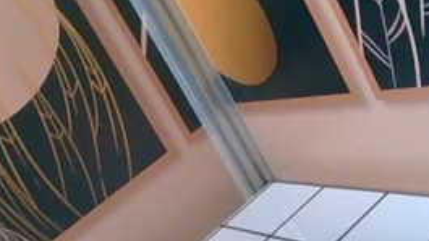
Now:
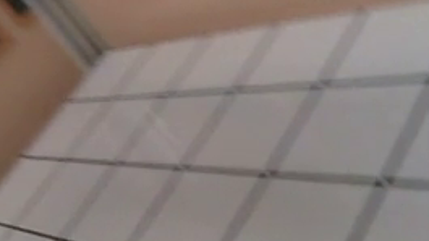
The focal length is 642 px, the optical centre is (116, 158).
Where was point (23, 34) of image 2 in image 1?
[192, 151]
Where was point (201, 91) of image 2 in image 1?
out of view
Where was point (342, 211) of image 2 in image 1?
out of view
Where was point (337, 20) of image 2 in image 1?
out of view
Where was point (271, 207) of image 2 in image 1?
out of view
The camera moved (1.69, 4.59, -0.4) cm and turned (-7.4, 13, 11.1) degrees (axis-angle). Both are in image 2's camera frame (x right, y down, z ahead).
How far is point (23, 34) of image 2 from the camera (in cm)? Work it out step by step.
Match in image 1: (192, 151)
Lens distortion: small
Without the rotation = (192, 151) rotated by (7.4, -13, -11.1) degrees = (35, 67)
Disparity in y = 67 - 34 = 33 px
Pixels from centre = 67 - 158 = -91 px
Depth = (focal length · move down - pixels from centre · move ahead) / disparity = (642 · 4.59 - (-91) · (-0.4)) / 33 = (2946.78 - 36.4) / 33 = 2910.38 / 33 = 88.2 cm
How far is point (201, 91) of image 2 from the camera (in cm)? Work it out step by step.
Match in image 1: out of view, so can't triangulate
Depth ≈ 66.7 cm
